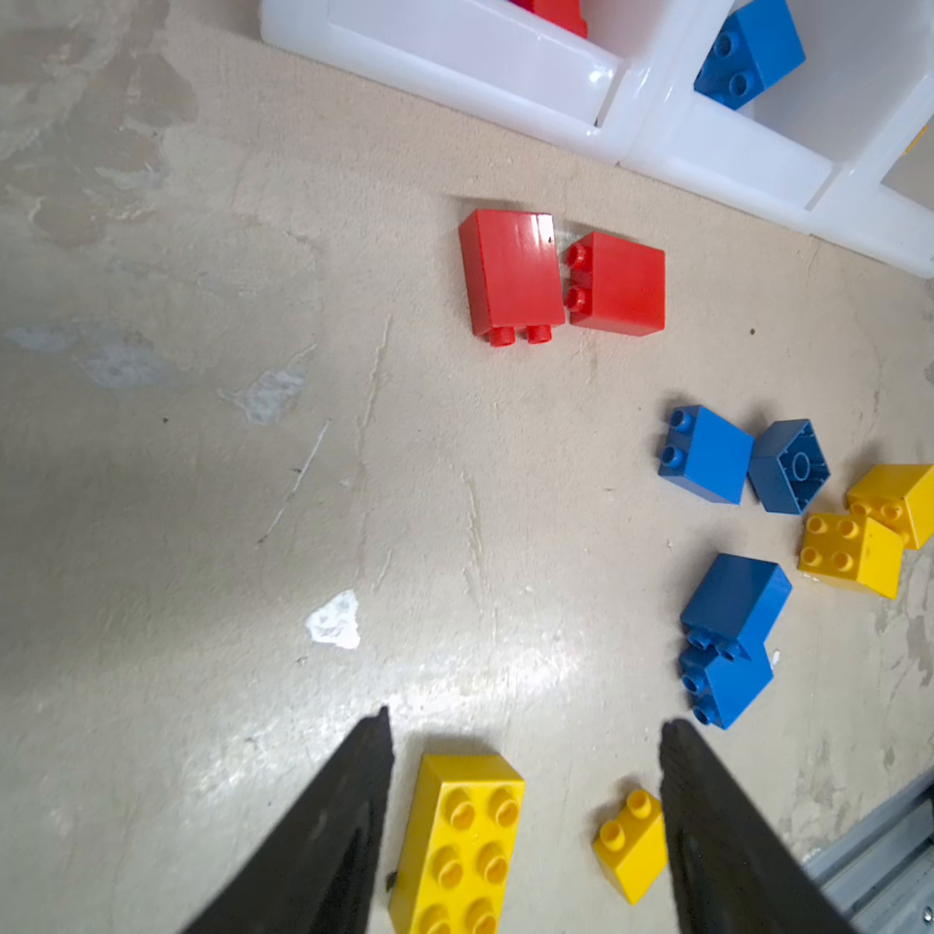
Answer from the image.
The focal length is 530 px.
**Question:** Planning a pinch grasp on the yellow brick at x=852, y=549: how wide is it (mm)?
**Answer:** About 35 millimeters

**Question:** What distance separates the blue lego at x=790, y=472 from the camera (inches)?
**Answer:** About 10.0 inches

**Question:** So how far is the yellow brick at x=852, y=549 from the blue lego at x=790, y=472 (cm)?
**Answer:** About 5.5 centimeters

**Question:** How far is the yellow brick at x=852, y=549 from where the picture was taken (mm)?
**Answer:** About 267 millimeters

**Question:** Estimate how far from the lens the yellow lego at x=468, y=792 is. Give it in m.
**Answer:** About 0.170 meters

